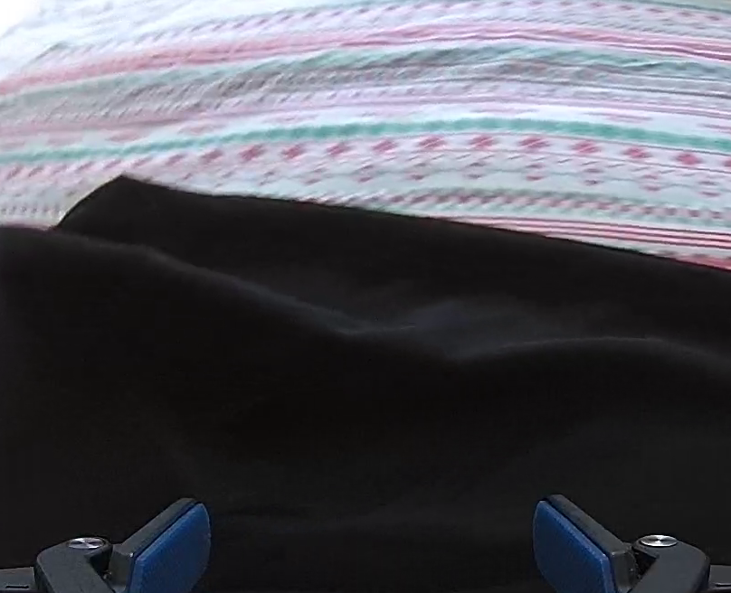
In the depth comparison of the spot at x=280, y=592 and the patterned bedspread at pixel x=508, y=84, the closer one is the spot at x=280, y=592.
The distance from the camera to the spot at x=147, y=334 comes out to 25.0 cm.
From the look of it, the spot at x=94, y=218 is 33.1 cm from the camera.
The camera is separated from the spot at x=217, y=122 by 45.1 cm.
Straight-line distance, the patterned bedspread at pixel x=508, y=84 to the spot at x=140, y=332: 29.1 cm.
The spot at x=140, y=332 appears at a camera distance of 25.2 cm.
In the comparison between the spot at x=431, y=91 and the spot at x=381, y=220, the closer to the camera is the spot at x=381, y=220.
